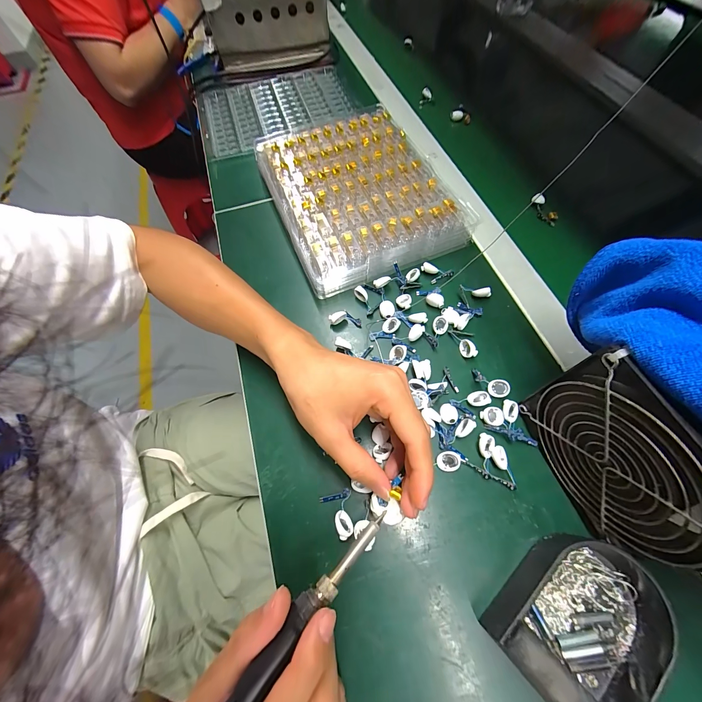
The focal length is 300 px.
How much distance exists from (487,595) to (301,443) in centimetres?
17.7

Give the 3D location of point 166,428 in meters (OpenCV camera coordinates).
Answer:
(-0.270, 0.114, 0.438)

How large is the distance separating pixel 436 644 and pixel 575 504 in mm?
144

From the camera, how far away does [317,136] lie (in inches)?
15.87

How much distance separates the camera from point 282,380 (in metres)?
0.226

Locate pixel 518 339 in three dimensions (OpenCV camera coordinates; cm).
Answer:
(16.9, -1.2, 30.2)

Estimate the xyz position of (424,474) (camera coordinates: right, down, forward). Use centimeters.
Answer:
(4.7, 7.8, 18.9)

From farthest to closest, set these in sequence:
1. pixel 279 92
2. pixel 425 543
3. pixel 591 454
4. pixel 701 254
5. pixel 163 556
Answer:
pixel 279 92, pixel 163 556, pixel 425 543, pixel 591 454, pixel 701 254

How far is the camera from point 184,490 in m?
0.391

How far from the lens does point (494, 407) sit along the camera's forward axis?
0.265 m

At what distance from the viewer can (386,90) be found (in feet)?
1.710

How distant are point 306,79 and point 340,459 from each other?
637 millimetres

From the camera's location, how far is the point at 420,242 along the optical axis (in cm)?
32.5

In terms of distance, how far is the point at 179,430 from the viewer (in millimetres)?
434

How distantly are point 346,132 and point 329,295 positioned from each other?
24.7 cm

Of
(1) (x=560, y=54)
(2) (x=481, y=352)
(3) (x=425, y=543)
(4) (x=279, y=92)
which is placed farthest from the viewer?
(1) (x=560, y=54)

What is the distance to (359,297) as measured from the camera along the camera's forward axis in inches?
12.77

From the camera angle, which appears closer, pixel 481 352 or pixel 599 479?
pixel 599 479

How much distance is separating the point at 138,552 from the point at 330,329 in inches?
13.37

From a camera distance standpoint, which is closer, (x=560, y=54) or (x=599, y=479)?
(x=599, y=479)

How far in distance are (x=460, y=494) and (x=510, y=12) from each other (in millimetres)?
932

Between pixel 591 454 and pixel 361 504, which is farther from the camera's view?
pixel 361 504

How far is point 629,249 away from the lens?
0.614 feet
